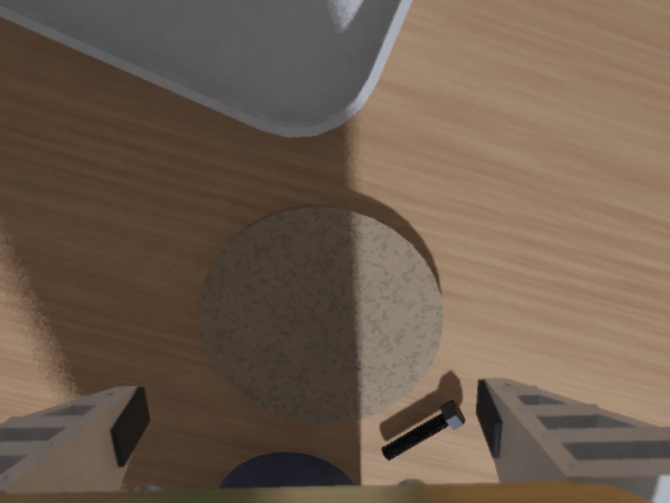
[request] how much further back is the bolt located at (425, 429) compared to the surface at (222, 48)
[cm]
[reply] 4.1 cm more distance.
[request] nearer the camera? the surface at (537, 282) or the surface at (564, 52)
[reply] The surface at (564, 52) is closer to the camera.
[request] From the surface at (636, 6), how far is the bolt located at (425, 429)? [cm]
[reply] I'd say 15.3 cm.
